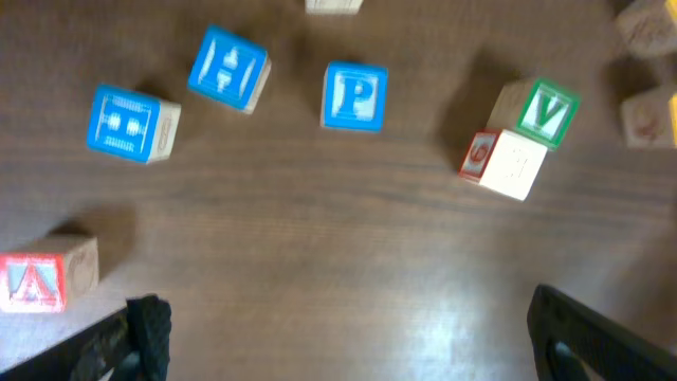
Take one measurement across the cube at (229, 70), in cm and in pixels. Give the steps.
Physical span ≈ 3.2 cm
Opposite edges: (217, 100), (243, 39)
Span in pixels = sqrt((243 - 217)^2 + (100 - 39)^2) = 66 px
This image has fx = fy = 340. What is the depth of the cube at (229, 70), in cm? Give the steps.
Distance = focal length * physical span / span in pixels = 340 * 3.2 / 66 = 16.5 cm
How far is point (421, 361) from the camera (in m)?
0.238
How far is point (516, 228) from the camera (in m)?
0.228
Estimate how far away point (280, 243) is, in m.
0.214
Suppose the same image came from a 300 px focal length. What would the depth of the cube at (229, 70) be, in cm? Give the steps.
Distance = focal length * physical span / span in pixels = 300 * 3.2 / 66 = 14.5 cm
